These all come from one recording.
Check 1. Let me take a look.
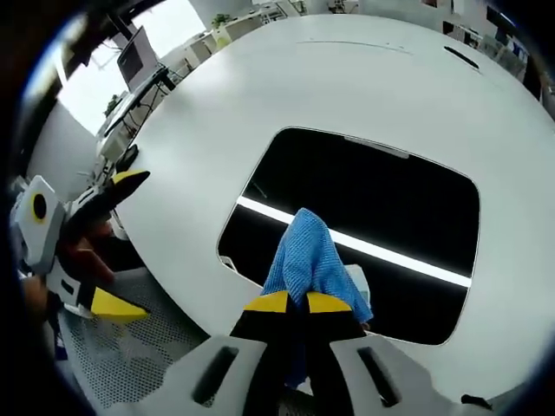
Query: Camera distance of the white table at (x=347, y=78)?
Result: Looks like 0.213 meters.
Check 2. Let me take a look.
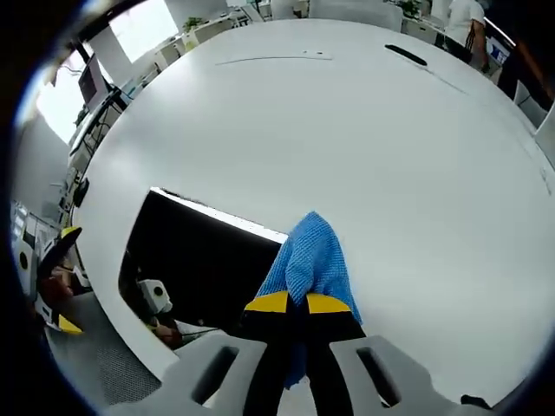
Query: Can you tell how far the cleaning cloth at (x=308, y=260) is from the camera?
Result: 0.102 meters from the camera.
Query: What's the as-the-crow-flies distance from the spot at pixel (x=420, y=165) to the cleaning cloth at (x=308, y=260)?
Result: About 0.164 meters, straight-line.
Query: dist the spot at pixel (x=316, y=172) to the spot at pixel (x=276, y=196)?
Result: It comes to 0.043 meters.
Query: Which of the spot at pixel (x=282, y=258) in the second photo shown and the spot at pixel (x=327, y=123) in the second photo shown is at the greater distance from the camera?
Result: The farther one is the spot at pixel (x=327, y=123) in the second photo shown.
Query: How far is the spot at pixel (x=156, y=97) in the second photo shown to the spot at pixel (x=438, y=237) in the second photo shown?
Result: Straight line: 0.613 meters.
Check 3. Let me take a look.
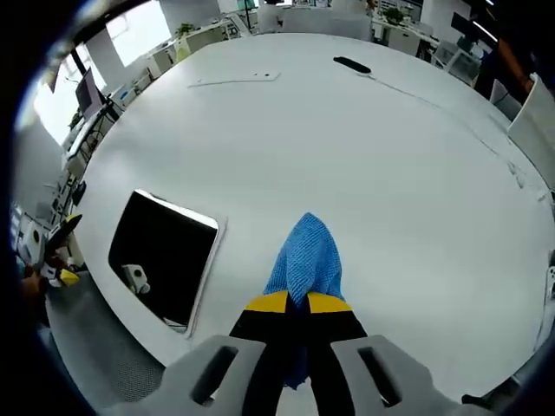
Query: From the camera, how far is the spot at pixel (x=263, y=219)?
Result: I'd say 0.206 meters.
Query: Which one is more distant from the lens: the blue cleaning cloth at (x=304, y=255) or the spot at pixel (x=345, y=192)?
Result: The spot at pixel (x=345, y=192) lies farther out.
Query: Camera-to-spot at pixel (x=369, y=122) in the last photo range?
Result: Roughly 0.258 meters from the viewpoint.
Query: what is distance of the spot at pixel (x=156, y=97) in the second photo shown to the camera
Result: Roughly 0.318 meters from the viewpoint.
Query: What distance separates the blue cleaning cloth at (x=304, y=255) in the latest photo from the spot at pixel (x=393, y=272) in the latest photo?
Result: Estimated: 0.135 meters.
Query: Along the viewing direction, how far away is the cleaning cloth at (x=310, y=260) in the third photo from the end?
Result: It's 0.105 meters away.
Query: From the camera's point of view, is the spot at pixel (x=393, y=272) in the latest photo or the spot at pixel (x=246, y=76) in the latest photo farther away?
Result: The spot at pixel (x=246, y=76) in the latest photo, by depth.
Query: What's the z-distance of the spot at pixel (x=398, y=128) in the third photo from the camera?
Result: The camera is 0.252 meters from the spot at pixel (x=398, y=128) in the third photo.
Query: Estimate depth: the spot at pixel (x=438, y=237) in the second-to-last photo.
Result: 0.128 meters from the camera.
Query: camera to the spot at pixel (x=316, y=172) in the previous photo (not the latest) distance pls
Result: Depth: 0.167 meters.
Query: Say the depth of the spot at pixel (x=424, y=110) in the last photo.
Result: Its depth is about 0.276 meters.
